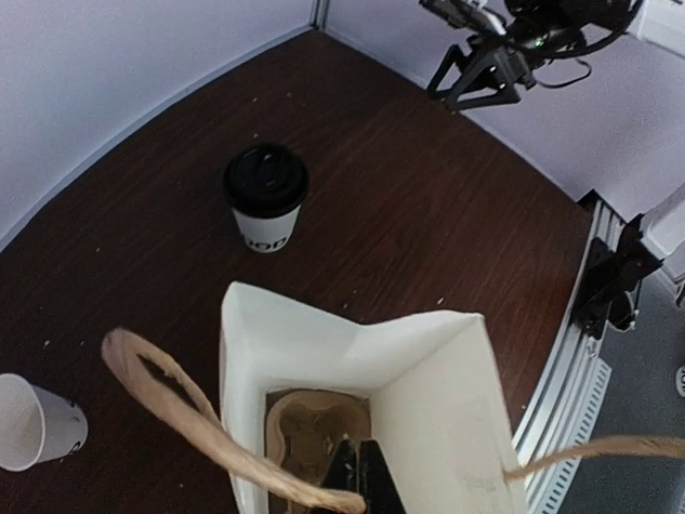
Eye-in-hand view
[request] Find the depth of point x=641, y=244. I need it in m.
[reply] 0.384 m.
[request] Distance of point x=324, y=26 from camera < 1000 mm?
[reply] Yes.
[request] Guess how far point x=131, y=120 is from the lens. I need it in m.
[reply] 0.507 m.
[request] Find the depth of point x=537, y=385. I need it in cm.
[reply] 42.5 cm.
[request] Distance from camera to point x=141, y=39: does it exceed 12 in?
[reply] Yes.
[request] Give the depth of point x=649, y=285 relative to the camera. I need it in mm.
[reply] 550 mm.
